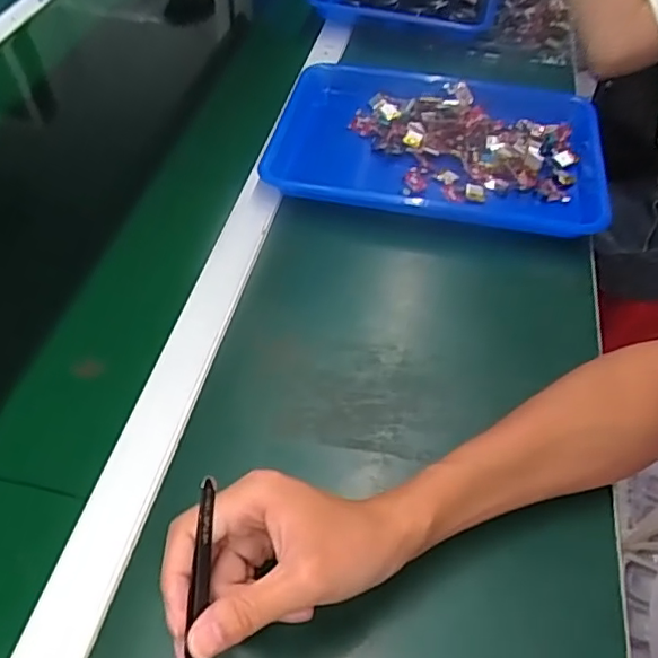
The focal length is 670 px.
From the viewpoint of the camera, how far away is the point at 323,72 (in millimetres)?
778

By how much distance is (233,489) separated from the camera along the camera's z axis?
350mm

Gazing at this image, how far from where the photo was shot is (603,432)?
0.42 m

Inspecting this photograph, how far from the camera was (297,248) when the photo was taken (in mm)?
614

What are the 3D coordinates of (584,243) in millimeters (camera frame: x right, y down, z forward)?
(233, -78, 614)

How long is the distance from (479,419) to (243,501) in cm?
21.1

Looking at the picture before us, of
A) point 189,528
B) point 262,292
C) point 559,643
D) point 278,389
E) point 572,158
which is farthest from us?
point 572,158

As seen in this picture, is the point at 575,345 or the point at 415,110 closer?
the point at 575,345

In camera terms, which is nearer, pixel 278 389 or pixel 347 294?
pixel 278 389

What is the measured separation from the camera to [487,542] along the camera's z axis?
0.41 m

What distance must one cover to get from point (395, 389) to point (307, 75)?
44.9 cm

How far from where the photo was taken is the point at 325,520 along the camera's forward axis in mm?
355

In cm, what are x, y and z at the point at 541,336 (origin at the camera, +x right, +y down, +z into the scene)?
(17.1, 0.6, 54.1)

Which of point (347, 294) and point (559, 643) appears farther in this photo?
point (347, 294)

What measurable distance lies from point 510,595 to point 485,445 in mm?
90

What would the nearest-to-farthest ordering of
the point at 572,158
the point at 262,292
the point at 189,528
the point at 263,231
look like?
the point at 189,528
the point at 262,292
the point at 263,231
the point at 572,158

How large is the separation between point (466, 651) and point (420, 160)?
0.47 metres

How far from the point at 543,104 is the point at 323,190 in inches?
11.79

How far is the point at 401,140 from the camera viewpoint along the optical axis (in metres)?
0.70

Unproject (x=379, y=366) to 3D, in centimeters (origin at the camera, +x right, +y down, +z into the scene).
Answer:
(3.9, 2.9, 51.8)

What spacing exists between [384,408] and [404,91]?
1.446ft

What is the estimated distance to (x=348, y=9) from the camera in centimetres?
87.8

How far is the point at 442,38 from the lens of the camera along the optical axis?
0.85 meters
